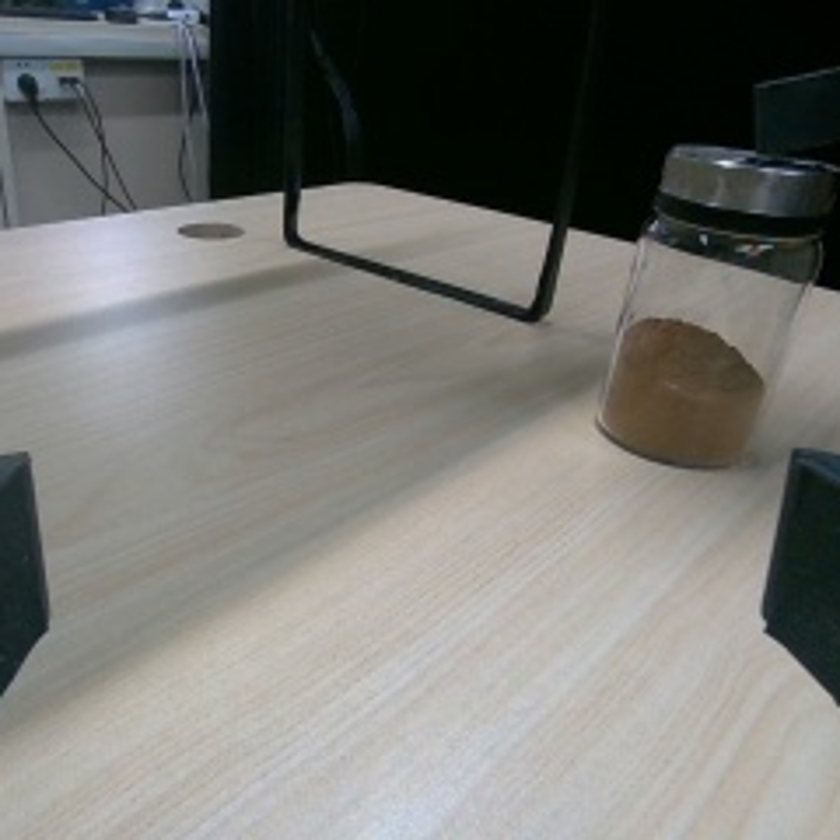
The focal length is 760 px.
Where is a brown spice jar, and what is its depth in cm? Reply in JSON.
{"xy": [684, 390], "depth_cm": 27.3}
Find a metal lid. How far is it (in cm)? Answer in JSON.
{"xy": [726, 180], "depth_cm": 24.2}
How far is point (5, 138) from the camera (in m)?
1.546
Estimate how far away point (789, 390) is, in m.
0.354
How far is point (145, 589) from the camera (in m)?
0.207
